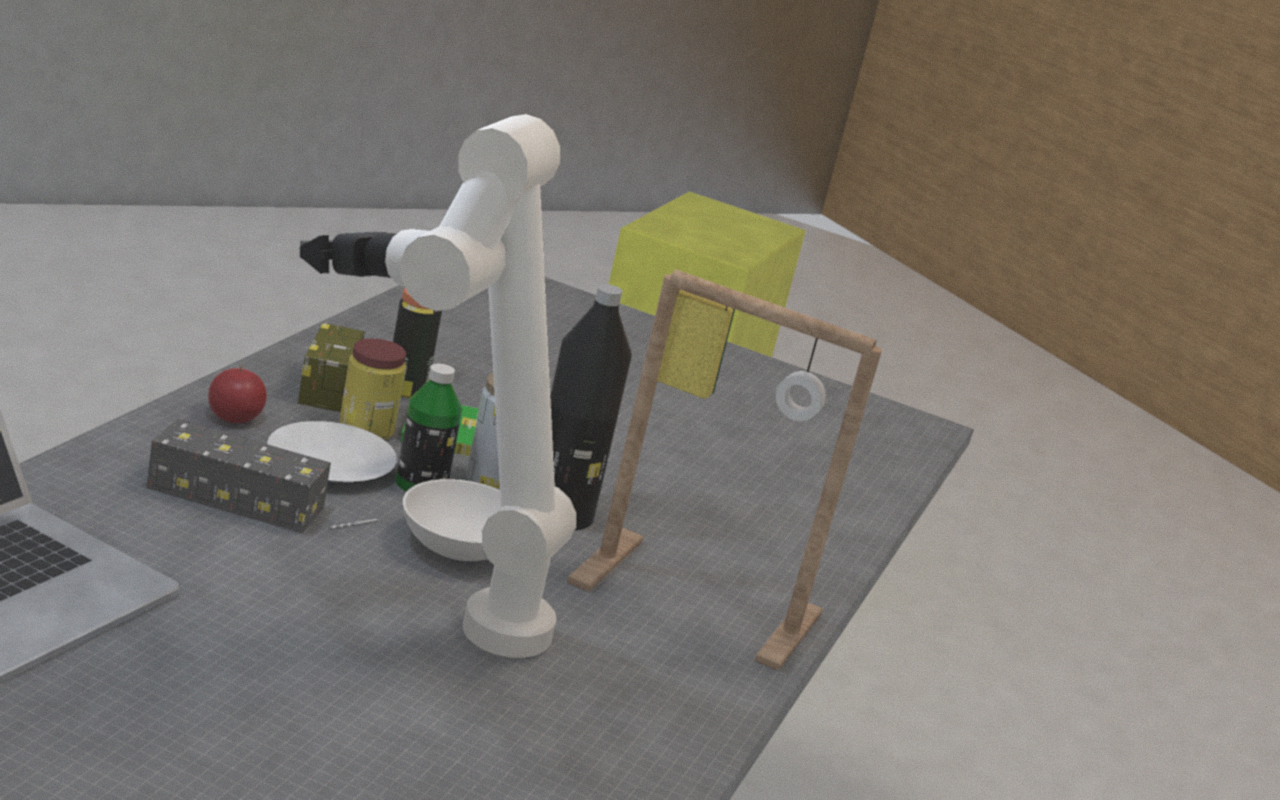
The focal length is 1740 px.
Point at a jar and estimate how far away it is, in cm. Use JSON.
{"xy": [374, 386], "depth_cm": 224.6}
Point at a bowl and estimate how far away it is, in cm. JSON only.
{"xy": [451, 516], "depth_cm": 212.3}
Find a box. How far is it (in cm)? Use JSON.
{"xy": [327, 367], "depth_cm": 232.0}
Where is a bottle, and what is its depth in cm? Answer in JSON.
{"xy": [588, 401], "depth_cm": 210.7}
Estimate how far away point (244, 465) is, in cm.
201.7
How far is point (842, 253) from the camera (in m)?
6.42
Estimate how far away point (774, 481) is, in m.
2.44
